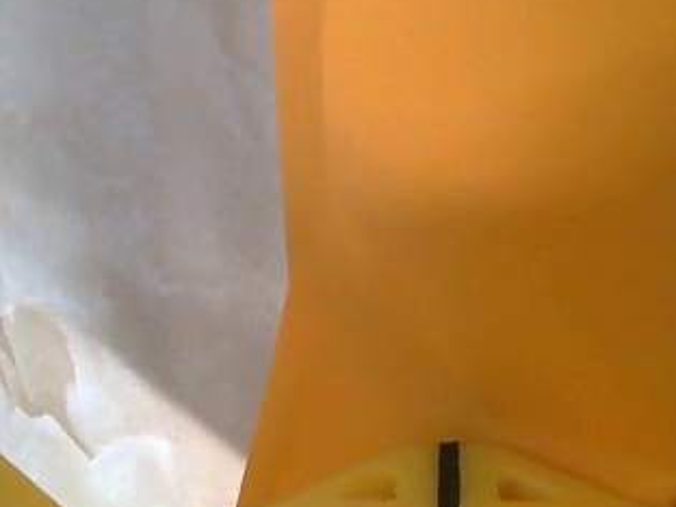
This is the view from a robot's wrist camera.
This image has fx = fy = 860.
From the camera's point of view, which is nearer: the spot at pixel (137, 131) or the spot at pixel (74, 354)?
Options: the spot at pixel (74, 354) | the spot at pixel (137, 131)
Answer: the spot at pixel (137, 131)
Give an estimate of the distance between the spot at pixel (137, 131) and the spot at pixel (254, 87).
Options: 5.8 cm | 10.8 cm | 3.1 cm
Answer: 3.1 cm
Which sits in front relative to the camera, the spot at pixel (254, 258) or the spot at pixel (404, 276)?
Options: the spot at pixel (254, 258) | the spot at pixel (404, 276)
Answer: the spot at pixel (404, 276)
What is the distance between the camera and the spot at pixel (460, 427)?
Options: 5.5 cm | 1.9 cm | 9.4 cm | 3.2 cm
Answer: 9.4 cm
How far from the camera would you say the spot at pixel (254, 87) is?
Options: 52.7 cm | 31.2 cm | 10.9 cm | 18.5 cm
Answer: 10.9 cm
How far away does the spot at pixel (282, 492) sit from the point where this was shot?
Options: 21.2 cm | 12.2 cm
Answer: 12.2 cm
